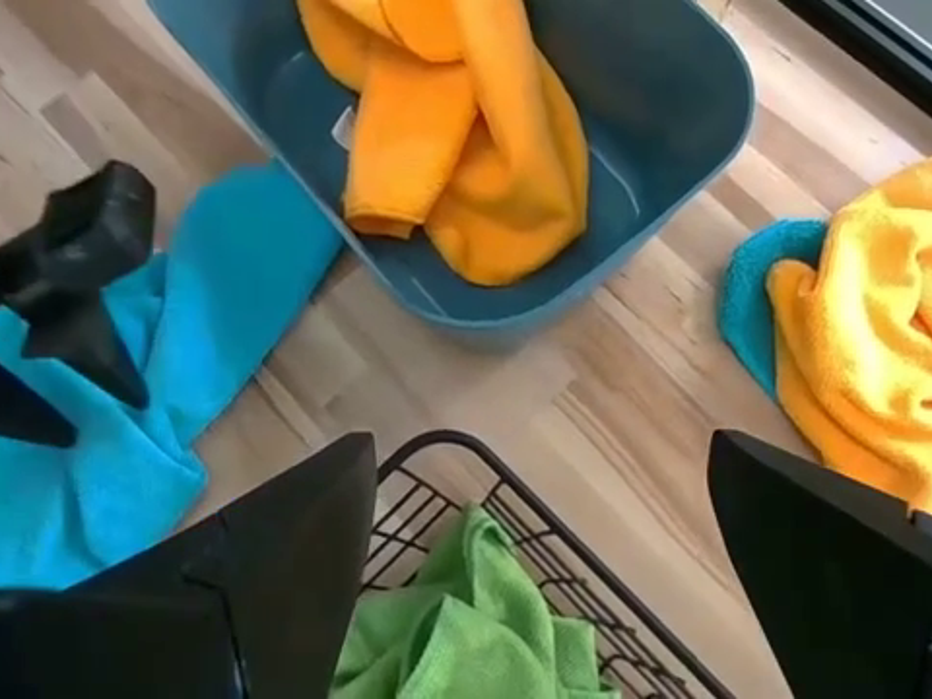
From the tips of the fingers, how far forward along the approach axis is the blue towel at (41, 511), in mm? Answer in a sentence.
The forward distance from the fingertips along the tool axis to the blue towel at (41, 511) is 172 millimeters.
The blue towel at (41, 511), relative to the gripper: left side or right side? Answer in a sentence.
From the hand's current position, the blue towel at (41, 511) is to the left.
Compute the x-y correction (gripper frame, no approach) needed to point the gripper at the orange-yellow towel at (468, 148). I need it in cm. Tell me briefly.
You'd move 2.5 centimeters left and 3.8 centimeters up.
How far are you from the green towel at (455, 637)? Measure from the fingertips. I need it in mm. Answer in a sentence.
From the fingertips, the distance to the green towel at (455, 637) comes to 179 millimeters.
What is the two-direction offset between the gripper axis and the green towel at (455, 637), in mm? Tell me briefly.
Shift 26 millimeters left and 144 millimeters down.
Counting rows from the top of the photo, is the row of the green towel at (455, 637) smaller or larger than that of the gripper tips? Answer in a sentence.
The row number is larger for the green towel at (455, 637).
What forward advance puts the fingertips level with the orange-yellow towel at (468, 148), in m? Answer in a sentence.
Moving straight along its axis, the tool tip reaches the level of the orange-yellow towel at (468, 148) after 0.283 meters.
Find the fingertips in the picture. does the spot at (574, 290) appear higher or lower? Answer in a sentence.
The spot at (574, 290) is higher in the picture.
